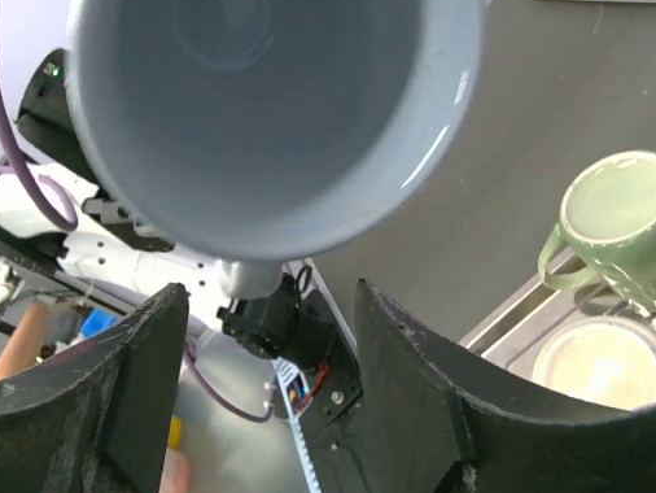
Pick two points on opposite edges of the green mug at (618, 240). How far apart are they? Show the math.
Physical size ≈ 9.9 cm
Endpoints: (618, 153), (618, 295)
Apparent size = 295 − 153 = 142 px
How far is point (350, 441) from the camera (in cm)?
51.7
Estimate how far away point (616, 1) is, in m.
0.546
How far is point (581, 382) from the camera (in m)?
0.293
